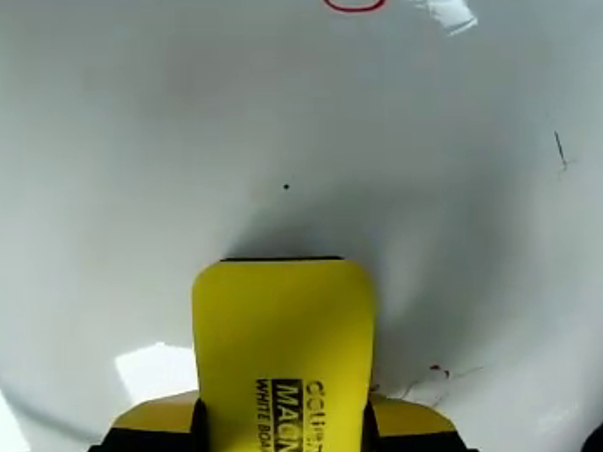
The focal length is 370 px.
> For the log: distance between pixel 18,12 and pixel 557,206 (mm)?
280 mm
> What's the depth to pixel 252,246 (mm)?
126 mm
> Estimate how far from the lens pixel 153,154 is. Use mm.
125 mm
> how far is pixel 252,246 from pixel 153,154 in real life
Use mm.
50 mm
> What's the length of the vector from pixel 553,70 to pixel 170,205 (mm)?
180 mm
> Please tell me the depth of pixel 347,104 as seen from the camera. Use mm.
128 mm
